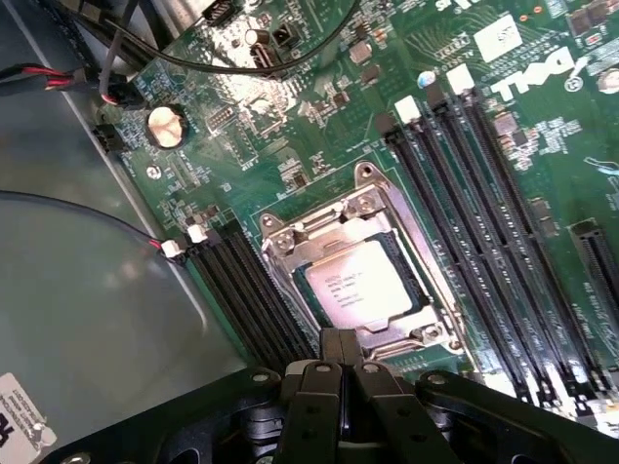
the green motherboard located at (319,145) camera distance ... 0.176 m.
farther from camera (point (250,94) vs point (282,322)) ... Point (282,322).
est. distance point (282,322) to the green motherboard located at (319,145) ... 0.098 m.
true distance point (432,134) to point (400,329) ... 0.092 m.
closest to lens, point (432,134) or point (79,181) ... Point (432,134).
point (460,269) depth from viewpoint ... 0.171 m.
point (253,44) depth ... 0.157 m.
